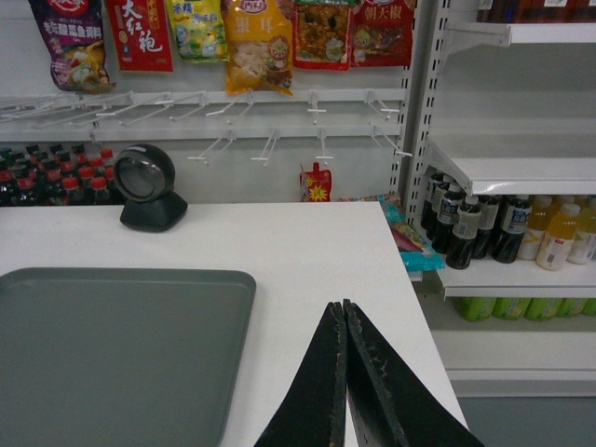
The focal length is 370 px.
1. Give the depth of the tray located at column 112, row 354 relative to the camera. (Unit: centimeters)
It's about 39.9 centimeters away.
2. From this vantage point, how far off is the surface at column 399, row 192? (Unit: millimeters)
The surface at column 399, row 192 sits about 1210 millimeters away.
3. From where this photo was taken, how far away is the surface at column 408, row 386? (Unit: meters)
Estimated at 0.071 meters.
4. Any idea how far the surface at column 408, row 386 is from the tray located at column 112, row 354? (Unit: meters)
Around 0.412 meters.
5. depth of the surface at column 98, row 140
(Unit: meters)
About 1.068 meters from the camera.
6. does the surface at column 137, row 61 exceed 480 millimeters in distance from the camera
Yes.
